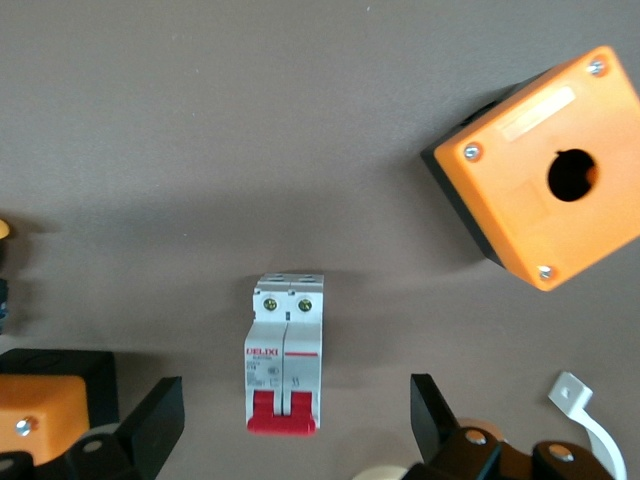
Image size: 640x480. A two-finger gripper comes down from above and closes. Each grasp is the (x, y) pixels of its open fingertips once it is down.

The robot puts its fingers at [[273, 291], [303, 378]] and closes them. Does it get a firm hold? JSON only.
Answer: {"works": false, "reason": "too_narrow"}

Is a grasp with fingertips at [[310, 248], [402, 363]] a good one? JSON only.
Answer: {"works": false, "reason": "misses"}

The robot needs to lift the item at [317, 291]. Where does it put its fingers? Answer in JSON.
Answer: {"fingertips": [[233, 342], [343, 345]]}

